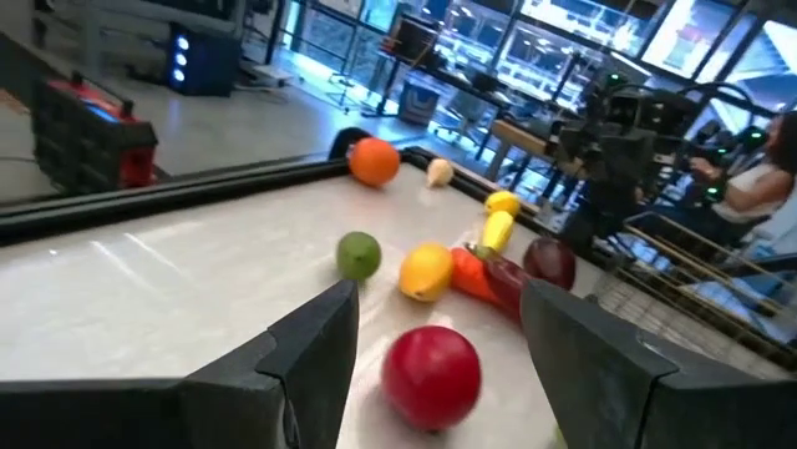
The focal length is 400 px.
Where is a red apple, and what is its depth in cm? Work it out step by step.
Pixel: (430, 367)
Endpoints: (396, 340), (469, 413)
Apparent span = sqrt((469 - 396)**2 + (413 - 340)**2) = 103 px
Actual span ~ 6.6 cm
Distance = focal length * actual span / apparent span = 400 * 6.6 / 103 = 25.6 cm
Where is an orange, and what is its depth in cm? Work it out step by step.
Pixel: (375, 160)
Endpoints: (351, 151), (395, 173)
Apparent span = sqrt((395 - 351)**2 + (173 - 151)**2) = 49 px
Actual span ~ 7.3 cm
Distance = focal length * actual span / apparent span = 400 * 7.3 / 49 = 59.6 cm
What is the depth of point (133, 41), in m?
2.827
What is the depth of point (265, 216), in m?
0.445
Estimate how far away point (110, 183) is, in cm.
151.5
